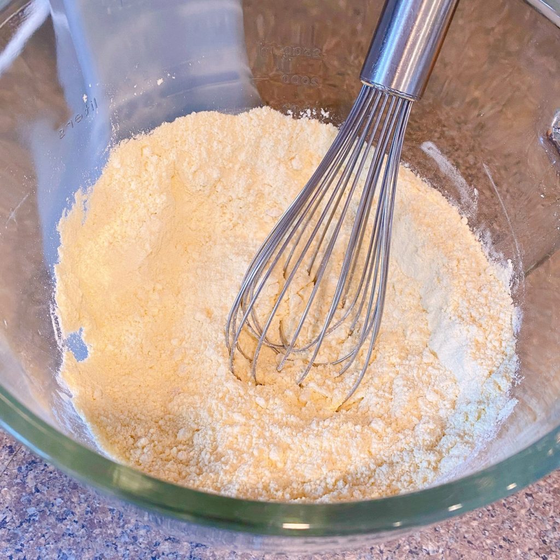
| shallower of the whisk wire and the point at (210, 441) | point at (210, 441) |
| real distance the whisk wire near (322, 241) to the point at (167, 227) (inches) | 2.2 |
| the dry ingredient in bowl depth (from camera) (inches) | 11.1 |
| the point at (506, 403) z-depth (inches) | 9.5 |
